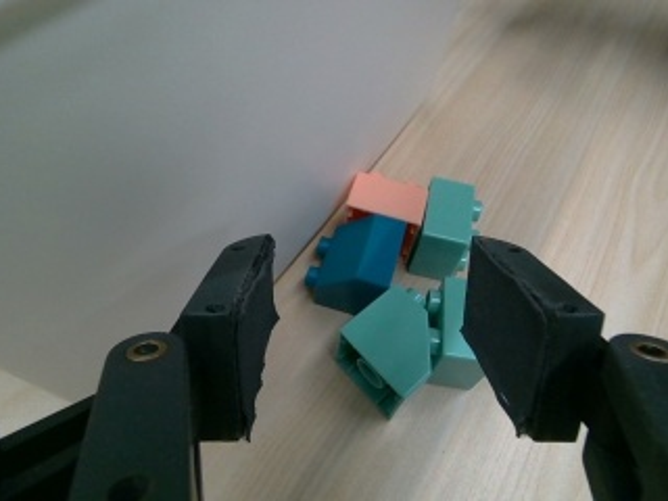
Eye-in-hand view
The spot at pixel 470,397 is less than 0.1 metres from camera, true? no
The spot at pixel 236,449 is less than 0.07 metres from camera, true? no
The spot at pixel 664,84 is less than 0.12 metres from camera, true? no
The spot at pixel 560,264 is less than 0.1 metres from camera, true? no
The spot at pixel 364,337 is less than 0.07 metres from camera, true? no
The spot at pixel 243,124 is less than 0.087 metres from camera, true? no
